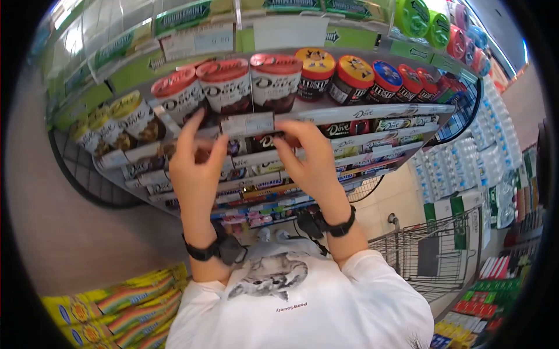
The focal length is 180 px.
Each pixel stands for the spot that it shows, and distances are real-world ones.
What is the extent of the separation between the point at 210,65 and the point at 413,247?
1365mm

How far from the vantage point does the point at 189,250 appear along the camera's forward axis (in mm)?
241

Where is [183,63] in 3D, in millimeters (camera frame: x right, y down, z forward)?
(-104, -110, 153)

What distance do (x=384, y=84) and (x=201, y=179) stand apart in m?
0.308

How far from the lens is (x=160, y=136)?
8.86 inches

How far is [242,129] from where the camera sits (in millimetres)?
249

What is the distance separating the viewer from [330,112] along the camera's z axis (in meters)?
0.273

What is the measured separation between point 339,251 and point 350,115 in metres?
0.266

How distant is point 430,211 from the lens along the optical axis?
1276mm

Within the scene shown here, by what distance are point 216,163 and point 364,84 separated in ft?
0.779

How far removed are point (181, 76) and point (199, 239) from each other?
0.219m

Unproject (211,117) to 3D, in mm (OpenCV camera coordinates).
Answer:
(-103, -72, 257)

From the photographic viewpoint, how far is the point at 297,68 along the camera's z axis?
0.180 m

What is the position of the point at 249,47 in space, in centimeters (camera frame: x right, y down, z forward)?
(-3.0, -12.3, 15.8)

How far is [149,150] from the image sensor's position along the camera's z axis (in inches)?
8.96

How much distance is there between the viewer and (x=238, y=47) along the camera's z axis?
0.510 feet

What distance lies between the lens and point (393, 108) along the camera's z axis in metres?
0.279

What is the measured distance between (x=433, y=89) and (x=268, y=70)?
0.365 meters
